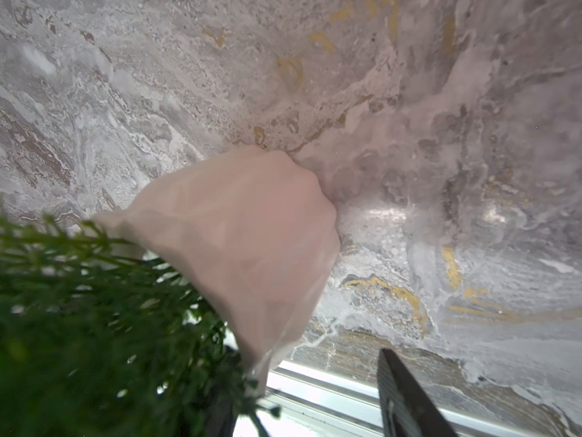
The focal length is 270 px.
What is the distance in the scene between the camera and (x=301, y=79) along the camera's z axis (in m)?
0.121

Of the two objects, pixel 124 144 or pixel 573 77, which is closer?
pixel 573 77

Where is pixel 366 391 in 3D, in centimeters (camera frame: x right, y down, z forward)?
(5.5, 11.5, 18.9)

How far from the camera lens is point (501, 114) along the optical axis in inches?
3.66

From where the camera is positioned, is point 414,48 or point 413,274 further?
point 413,274

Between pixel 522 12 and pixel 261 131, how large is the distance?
4.35 inches

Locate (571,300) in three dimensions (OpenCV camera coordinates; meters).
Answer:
(0.120, 0.033, 0.107)

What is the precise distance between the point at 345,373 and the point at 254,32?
0.205m

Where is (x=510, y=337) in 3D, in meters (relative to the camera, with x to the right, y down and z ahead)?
(0.109, 0.055, 0.125)

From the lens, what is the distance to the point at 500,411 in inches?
5.70

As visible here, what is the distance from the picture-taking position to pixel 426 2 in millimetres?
90

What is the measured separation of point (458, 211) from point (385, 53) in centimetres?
6.9

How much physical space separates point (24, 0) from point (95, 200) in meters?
0.132

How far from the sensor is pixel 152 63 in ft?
0.511

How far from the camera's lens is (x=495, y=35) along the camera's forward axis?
8.5cm

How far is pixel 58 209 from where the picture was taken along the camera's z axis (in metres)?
0.283

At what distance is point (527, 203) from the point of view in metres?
0.100

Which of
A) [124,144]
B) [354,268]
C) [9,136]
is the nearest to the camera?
[354,268]

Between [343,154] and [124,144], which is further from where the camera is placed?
[124,144]

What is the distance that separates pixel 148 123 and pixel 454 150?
0.581 feet

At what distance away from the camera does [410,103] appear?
105 mm

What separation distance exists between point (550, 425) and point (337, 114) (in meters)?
0.188

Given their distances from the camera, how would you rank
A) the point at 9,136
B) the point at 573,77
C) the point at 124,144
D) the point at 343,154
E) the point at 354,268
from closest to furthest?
the point at 573,77, the point at 343,154, the point at 354,268, the point at 124,144, the point at 9,136
